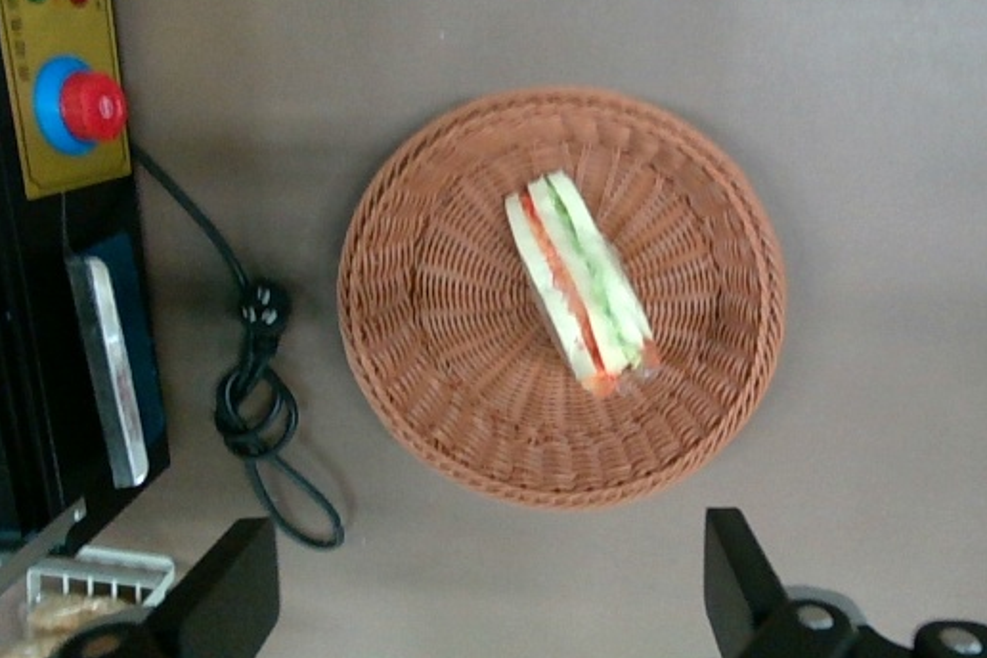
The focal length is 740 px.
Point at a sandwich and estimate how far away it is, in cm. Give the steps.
Pixel: (601, 328)
Endpoints: (541, 303), (619, 264)
Size in pixels = √((619 - 541)² + (303 - 264)²) = 87 px
Actual size ≈ 5.4 cm
Depth = focal length × actual size / size in pixels = 740 × 5.4 / 87 = 45.9 cm
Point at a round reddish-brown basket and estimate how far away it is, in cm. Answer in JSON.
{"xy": [461, 372], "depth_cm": 54.3}
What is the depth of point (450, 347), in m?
0.539
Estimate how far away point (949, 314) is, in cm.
54.0
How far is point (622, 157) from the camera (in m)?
0.501
